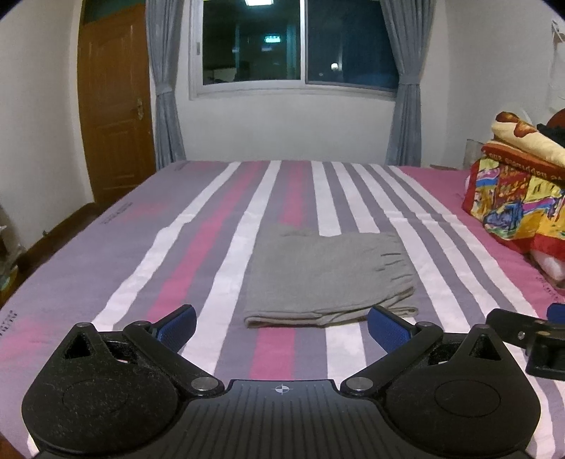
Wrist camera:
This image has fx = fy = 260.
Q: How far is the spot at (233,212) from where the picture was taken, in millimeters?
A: That's 756 millimeters.
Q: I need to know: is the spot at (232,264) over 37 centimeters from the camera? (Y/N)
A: Y
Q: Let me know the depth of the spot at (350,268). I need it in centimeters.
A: Somewhere near 44.6 centimeters.
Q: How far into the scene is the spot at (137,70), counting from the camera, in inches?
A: 62.3 inches.
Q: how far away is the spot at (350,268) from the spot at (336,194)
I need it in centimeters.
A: Just about 48.8 centimeters.
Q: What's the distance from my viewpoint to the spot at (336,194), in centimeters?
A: Its depth is about 88.1 centimeters.
